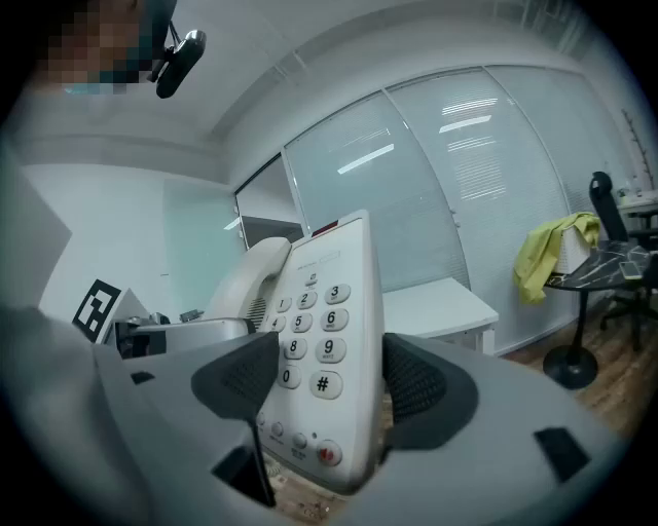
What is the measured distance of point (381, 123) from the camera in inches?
35.85

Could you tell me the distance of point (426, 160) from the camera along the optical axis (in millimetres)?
830

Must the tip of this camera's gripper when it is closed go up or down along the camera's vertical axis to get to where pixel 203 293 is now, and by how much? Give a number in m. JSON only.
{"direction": "down", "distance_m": 0.256}

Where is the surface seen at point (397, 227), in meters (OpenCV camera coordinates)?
(0.454, -0.218, 0.980)

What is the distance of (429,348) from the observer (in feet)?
0.19

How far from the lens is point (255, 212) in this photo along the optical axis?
1950 mm

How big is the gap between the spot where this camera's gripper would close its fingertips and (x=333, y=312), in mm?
20

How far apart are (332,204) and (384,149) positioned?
22.20 inches

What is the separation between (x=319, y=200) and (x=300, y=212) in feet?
0.64

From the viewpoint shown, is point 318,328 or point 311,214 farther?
point 311,214

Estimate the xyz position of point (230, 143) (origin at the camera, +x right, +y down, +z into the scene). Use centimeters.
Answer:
(-143.0, -169.1, 170.1)

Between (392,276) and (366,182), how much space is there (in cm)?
69.8

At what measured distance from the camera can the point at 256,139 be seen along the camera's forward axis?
4.796ft

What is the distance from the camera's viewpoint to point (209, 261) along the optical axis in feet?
4.30

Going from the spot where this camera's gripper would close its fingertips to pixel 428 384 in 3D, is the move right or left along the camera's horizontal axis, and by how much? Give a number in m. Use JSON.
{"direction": "right", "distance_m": 0.046}

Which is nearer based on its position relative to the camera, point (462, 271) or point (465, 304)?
point (465, 304)

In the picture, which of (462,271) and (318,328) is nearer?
(318,328)

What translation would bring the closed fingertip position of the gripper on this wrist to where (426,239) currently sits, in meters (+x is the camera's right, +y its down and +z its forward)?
(0.631, -0.183, 0.799)

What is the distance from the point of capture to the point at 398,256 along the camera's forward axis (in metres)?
1.00

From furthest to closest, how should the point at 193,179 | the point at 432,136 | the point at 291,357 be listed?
1. the point at 193,179
2. the point at 432,136
3. the point at 291,357

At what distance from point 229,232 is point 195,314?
948 mm

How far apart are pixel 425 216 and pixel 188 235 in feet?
6.56

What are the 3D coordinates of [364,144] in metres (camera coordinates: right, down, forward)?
(0.262, -0.872, 0.995)

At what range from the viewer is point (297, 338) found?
0.340ft

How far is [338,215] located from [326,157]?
0.51m

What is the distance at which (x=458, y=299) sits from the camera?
56.9 centimetres

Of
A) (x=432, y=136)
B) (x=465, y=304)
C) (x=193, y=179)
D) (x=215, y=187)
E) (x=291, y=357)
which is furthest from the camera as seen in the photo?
(x=215, y=187)
